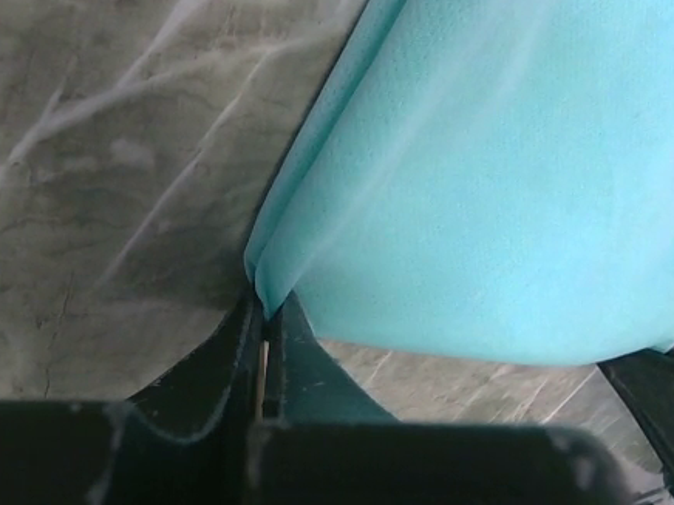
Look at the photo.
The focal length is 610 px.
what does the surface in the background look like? grey-brown with pale, marble-like veins
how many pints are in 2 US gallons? There are 16 US pints in 2 US gallons.
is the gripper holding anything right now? Yes, it's pinching a piece of cloth by its corner.
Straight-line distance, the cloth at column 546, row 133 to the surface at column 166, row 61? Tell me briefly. 0.104 m or so.
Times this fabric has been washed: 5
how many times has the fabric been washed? 5 times
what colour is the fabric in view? It's a light turquoise.
